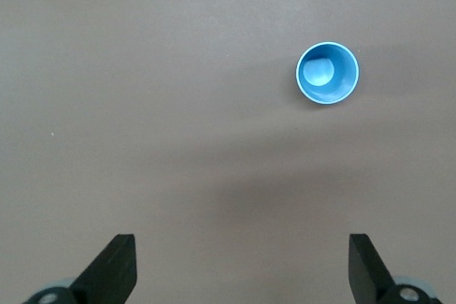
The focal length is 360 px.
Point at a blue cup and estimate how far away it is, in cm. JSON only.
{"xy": [326, 67], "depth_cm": 56.7}
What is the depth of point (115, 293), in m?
0.13
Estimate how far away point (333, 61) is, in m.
0.56
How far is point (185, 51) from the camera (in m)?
0.57
